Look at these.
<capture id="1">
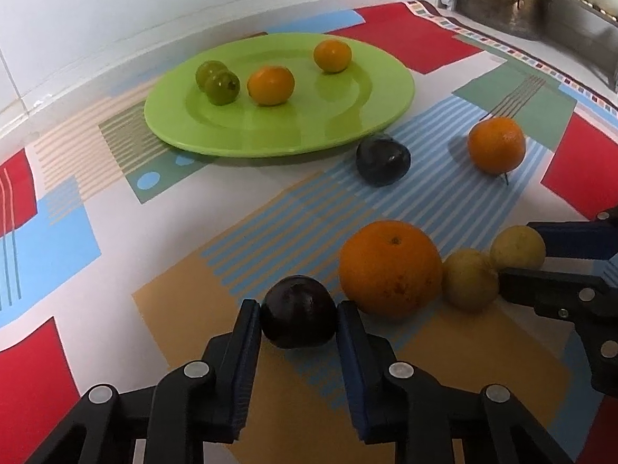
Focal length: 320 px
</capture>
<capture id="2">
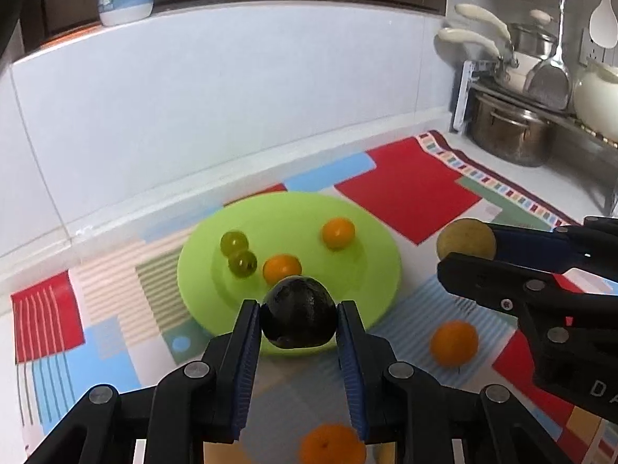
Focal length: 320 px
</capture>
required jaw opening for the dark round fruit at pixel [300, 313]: 3 cm.
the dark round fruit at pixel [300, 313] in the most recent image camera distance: 11 cm.
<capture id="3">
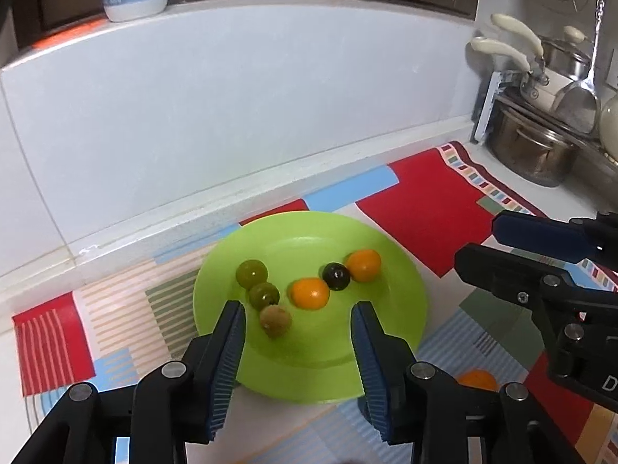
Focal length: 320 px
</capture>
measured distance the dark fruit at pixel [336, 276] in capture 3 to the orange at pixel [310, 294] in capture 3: 4 cm.
